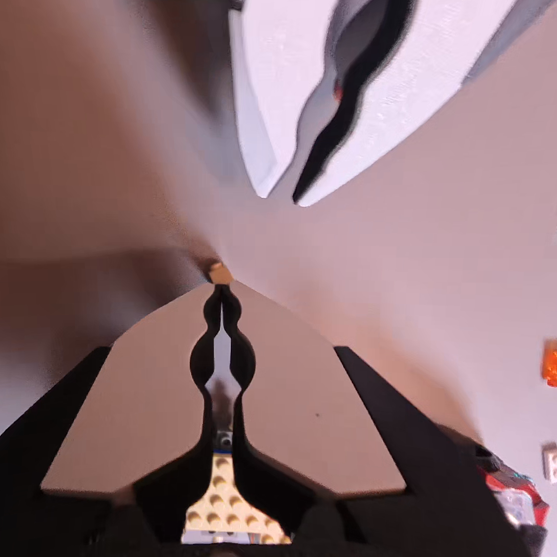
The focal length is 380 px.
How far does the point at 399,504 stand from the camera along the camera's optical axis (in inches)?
2.46

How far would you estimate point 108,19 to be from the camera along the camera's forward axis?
143mm

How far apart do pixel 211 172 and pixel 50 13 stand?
0.265 ft

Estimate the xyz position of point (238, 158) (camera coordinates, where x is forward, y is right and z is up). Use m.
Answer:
(0.159, -0.018, 0.048)

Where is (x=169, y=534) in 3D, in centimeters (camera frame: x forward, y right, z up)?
(15.2, -4.8, -11.3)

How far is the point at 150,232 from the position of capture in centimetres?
15.1

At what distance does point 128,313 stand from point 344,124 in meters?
0.106

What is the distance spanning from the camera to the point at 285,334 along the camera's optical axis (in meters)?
0.101

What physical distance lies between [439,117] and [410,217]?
0.043 metres

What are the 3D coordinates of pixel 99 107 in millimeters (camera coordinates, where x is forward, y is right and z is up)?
(144, -70, 65)

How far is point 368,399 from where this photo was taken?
0.272 feet

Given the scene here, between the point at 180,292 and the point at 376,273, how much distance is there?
87mm

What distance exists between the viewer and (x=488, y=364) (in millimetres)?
194

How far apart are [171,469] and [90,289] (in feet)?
0.351

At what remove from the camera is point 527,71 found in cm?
18.8

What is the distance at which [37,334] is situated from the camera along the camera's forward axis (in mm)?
142

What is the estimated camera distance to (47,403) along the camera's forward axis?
71mm
